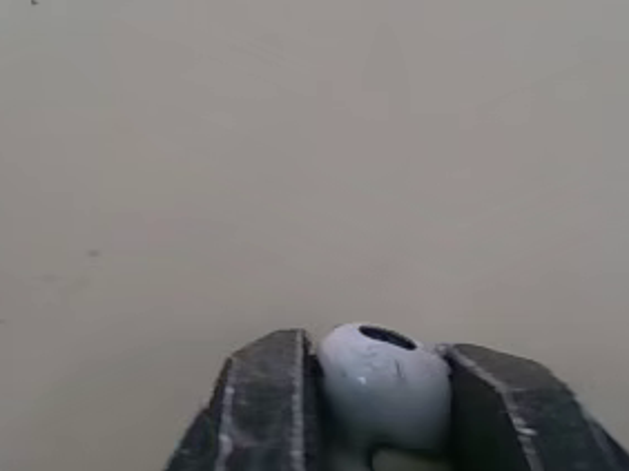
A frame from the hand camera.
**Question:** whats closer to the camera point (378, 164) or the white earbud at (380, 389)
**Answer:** The white earbud at (380, 389)

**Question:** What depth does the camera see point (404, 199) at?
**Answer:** 12 centimetres

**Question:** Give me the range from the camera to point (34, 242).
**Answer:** 11 centimetres

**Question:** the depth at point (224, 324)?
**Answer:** 11 centimetres

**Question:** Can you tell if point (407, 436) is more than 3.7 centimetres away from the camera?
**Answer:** Yes

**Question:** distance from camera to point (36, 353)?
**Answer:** 10 centimetres

